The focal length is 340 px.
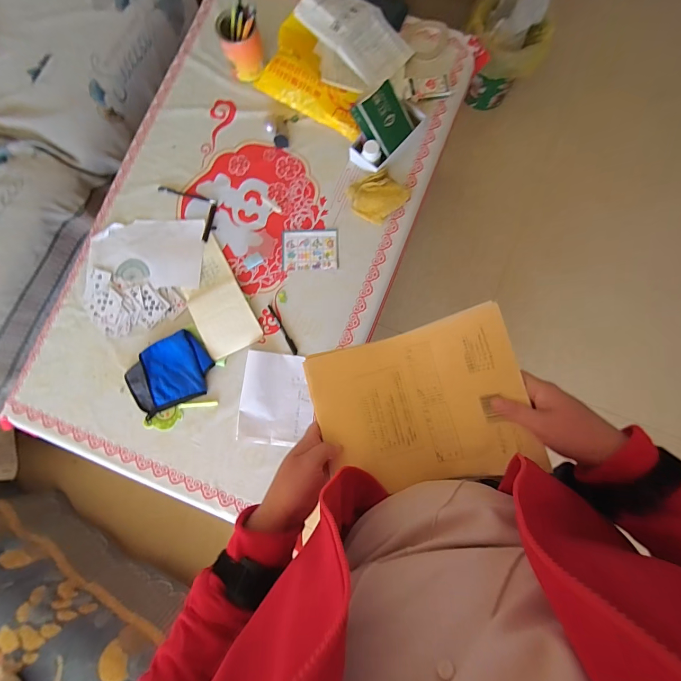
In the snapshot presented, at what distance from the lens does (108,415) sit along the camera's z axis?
31.27 inches

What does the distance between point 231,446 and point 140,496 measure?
2.395ft

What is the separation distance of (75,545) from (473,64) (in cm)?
175.5

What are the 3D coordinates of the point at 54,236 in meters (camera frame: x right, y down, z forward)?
(-0.868, -0.314, 1.037)

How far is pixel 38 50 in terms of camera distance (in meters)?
1.025

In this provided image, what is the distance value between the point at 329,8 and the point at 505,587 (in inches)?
42.29

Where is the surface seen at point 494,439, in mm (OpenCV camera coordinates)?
(171, 110, 378)

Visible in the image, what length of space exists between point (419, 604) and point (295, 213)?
0.803 m

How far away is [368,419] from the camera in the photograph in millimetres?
423

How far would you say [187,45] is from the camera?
2.986 ft

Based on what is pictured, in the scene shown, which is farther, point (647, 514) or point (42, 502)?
point (42, 502)

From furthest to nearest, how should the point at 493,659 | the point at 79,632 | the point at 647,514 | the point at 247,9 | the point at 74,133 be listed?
the point at 74,133 > the point at 79,632 > the point at 247,9 > the point at 647,514 > the point at 493,659

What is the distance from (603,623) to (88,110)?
147.4 centimetres

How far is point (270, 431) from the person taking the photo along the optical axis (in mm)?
772

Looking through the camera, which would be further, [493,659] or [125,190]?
[125,190]

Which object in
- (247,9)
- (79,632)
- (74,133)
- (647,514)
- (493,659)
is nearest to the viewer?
(493,659)

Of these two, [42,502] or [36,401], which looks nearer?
[36,401]

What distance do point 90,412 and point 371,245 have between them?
0.768 metres

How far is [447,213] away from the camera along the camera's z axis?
1.340 meters

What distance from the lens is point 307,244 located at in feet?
2.719

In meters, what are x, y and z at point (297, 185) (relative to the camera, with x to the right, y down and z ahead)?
(-0.106, -0.385, 0.848)

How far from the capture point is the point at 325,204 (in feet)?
2.751

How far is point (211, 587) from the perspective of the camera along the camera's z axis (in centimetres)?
32.7
